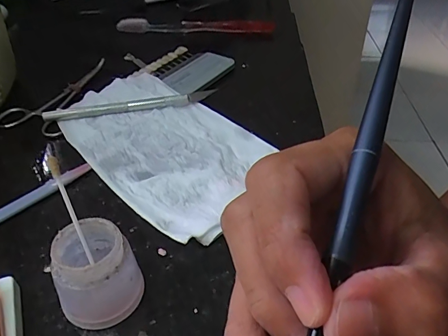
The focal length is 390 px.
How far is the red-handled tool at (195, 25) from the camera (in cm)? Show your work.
Edges: (116, 25), (275, 26)
Actual size parallel to the image plane ≈ 19.1 cm
Size in pixels = √((275 - 116)² + (26 - 25)²) = 159 px
Depth = focal length × actual size / size in pixels = 390 × 19.1 / 159 = 46.8 cm
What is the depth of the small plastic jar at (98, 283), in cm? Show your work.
Edges: (97, 217), (97, 330)
Actual size parallel to the image plane ≈ 5.3 cm
Size in pixels = 330 - 217 = 113 px
Depth = focal length × actual size / size in pixels = 390 × 5.3 / 113 = 18.3 cm
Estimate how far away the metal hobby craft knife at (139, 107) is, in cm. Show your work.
Edges: (41, 117), (207, 96)
Actual size parallel to the image plane ≈ 13.6 cm
Size in pixels = √((207 - 41)² + (117 - 96)²) = 167 px
Depth = focal length × actual size / size in pixels = 390 × 13.6 / 167 = 31.8 cm
